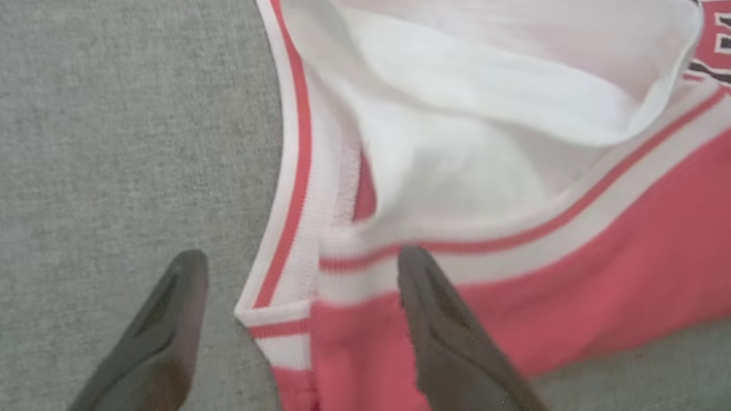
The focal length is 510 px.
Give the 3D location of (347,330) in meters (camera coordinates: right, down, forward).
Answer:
(-0.004, 0.031, 0.123)

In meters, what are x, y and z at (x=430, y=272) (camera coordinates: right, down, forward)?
(0.012, 0.013, 0.096)

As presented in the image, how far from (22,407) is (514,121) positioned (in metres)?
0.14

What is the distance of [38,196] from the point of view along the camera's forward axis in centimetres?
11.2

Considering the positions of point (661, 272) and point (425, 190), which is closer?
point (425, 190)

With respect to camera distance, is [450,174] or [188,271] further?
[450,174]

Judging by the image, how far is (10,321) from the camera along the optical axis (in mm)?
103

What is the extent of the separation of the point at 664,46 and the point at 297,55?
0.338 feet

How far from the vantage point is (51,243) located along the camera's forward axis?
0.11 m

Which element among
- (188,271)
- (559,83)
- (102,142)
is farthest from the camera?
(559,83)

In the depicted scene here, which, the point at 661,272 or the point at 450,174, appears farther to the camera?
the point at 661,272

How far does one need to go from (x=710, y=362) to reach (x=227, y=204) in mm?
168

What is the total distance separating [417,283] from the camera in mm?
94

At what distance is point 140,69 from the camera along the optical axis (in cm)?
13.2

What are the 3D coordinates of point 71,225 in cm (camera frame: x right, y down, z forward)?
(-7.0, 0.5, 11.3)

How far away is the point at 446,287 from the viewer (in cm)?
9.2

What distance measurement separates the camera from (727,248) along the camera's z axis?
0.555ft

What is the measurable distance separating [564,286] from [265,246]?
8.4cm

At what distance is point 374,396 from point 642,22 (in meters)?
0.13

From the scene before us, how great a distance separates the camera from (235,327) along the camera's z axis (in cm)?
12.2

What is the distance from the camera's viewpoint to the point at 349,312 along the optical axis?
0.12 meters

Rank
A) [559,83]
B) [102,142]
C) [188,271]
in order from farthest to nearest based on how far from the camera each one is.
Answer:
1. [559,83]
2. [102,142]
3. [188,271]

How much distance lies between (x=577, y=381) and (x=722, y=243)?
0.06 m
